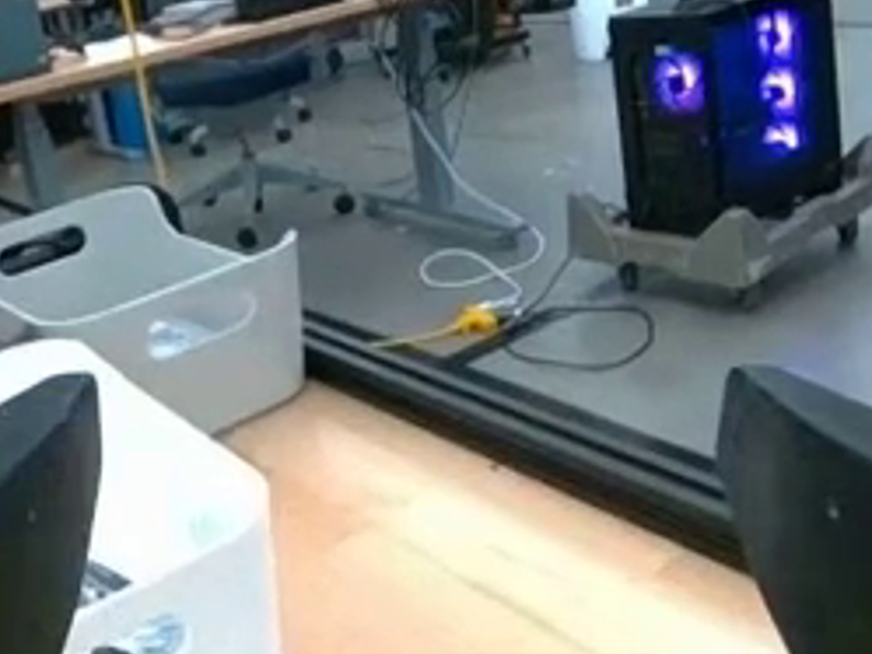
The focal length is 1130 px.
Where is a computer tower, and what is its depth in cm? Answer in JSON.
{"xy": [723, 61], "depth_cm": 247.5}
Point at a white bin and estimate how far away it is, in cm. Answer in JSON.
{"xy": [85, 271], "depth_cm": 69.2}
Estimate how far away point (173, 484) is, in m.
0.358
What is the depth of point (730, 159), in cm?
250.0
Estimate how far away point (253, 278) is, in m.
0.544
